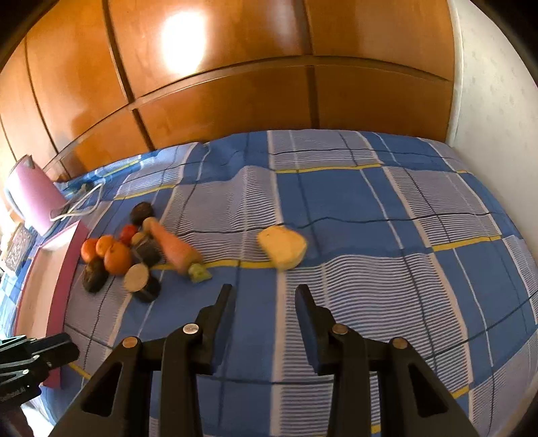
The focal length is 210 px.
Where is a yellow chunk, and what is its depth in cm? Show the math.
Pixel: (284, 246)
Opposite edges: (267, 256), (299, 234)
Size in the image = √((299 − 267)² + (256 − 234)²) = 39 px
True size ≈ 3.5 cm
Depth = focal length × true size / size in the image = 210 × 3.5 / 39 = 18.8 cm
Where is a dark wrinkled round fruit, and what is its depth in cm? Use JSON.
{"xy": [143, 210], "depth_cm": 26.8}
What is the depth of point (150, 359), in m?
0.063
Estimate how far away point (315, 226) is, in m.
0.219
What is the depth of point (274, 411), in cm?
10.6
